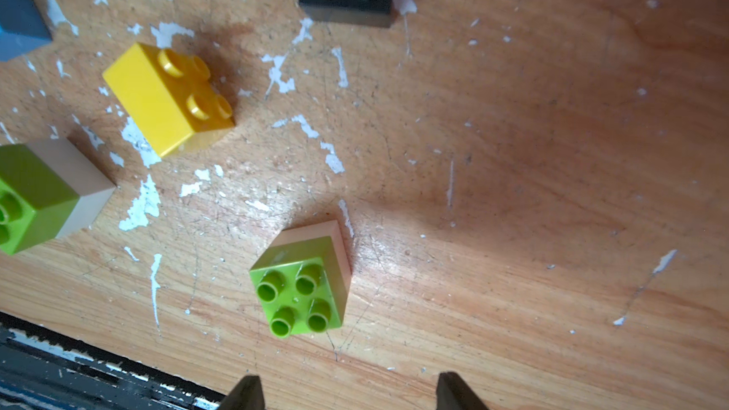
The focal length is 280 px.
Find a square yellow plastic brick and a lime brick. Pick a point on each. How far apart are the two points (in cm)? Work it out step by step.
Square yellow plastic brick: at (157, 80), depth ≈ 10.0 cm
Lime brick: at (14, 199), depth ≈ 11.6 cm
Offset across the image ≈ 7.9 cm
Depth offset = 11.6 − 10.0 = 1.6 cm
Distance = √(offset across the image² + depth offset²) = √(7.9² + 1.6²) = 8.1 cm
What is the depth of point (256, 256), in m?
0.16
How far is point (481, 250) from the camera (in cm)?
14.0
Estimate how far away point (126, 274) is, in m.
0.17
